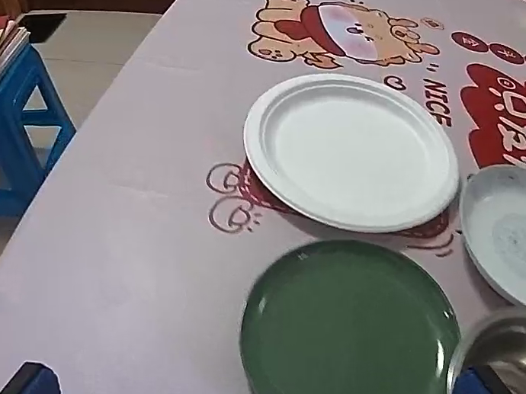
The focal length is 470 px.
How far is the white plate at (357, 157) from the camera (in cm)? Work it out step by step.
Real size ≈ 23.3 cm
Opposite edges: (246, 122), (459, 184)
Size in pixels = √((459 - 246)² + (184 - 122)²) = 222 px
Distance from the camera = focal length · real size / size in pixels = 470 · 23.3 / 222 = 49.3 cm
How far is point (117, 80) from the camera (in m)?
0.552
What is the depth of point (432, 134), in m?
0.496
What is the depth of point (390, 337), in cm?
36.4
